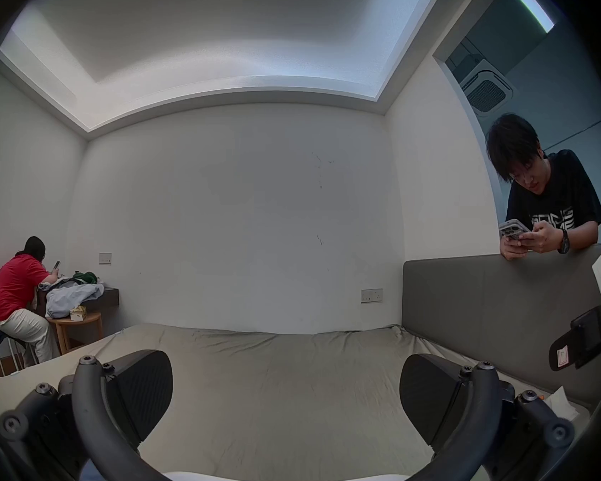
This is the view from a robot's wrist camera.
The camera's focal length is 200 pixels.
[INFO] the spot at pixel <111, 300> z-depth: 106.5 centimeters.
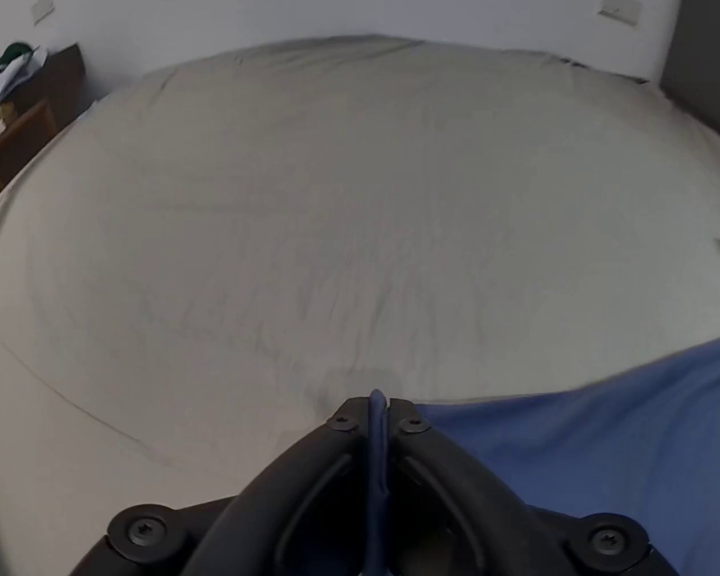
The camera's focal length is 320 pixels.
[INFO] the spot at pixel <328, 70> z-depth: 58.4 centimeters.
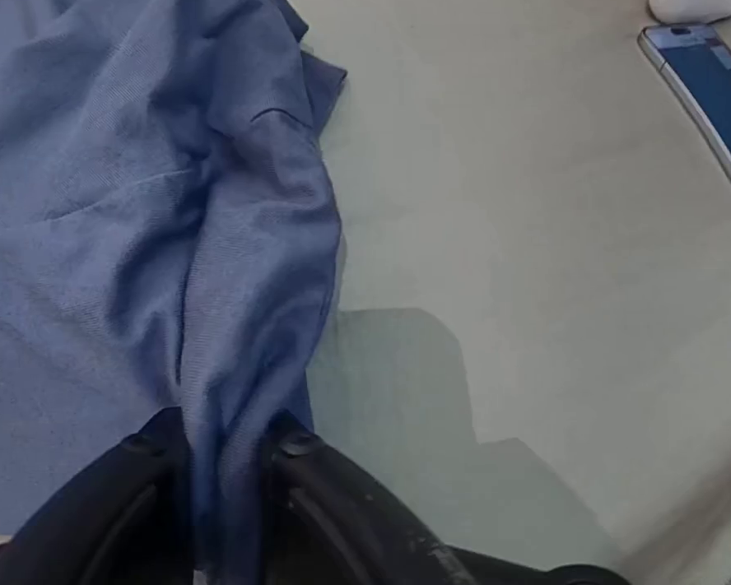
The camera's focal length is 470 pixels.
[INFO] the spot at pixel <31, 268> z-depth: 11.8 centimeters.
